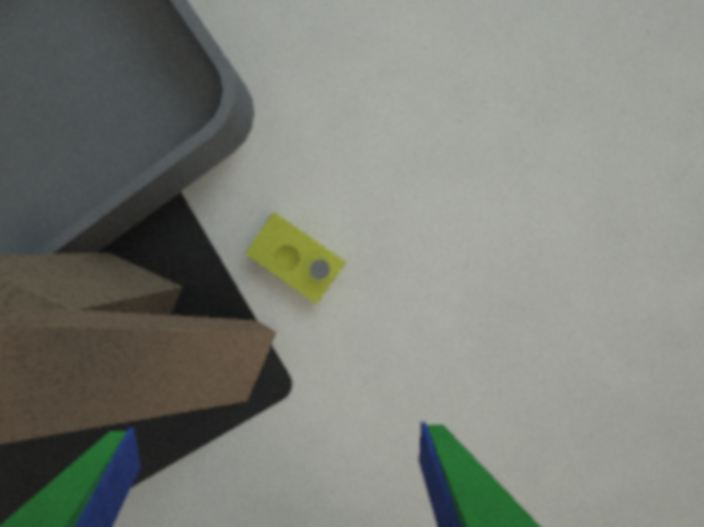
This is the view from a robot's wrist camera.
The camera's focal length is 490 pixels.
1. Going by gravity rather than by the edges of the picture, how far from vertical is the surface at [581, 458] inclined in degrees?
90°
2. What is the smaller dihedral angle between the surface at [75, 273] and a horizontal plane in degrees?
90°
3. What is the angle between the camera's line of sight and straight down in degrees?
3°
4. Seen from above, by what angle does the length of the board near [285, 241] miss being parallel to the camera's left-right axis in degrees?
35°
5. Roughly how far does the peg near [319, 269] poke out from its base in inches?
0.3 inches
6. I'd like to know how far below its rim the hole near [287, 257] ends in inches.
0.3 inches
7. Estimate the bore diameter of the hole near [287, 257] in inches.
0.7 inches
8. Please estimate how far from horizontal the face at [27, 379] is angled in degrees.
65°
